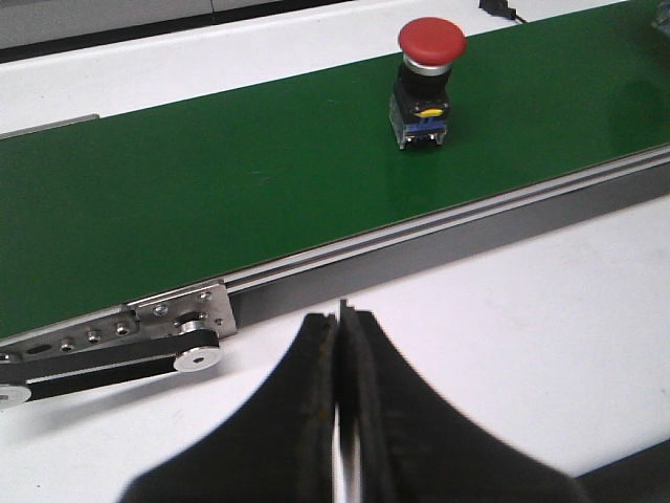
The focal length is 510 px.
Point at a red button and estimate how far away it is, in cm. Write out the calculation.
Location: (431, 41)
Edge pixels: (399, 41), (465, 41)
Span in pixels = 465 - 399 = 66 px
Actual span: about 3.6 cm
Depth = focal length * actual span / span in pixels = 510 * 3.6 / 66 = 27.8 cm
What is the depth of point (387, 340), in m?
0.104
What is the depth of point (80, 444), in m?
0.302
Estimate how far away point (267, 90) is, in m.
0.376
